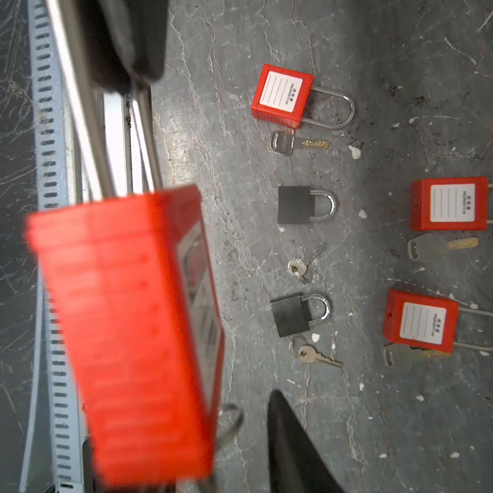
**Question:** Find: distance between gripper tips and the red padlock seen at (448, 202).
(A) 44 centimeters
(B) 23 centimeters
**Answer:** (B) 23 centimeters

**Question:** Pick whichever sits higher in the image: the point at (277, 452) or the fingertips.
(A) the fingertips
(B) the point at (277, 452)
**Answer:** (A) the fingertips

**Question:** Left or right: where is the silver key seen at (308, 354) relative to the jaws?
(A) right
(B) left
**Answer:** (A) right

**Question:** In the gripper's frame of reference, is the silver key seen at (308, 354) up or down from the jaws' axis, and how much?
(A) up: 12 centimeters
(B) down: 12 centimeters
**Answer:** (B) down: 12 centimeters

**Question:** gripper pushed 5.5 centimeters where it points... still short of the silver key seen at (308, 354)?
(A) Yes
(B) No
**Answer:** (A) Yes

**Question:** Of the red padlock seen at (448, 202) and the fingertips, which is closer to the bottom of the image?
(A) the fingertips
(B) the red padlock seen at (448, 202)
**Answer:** (A) the fingertips

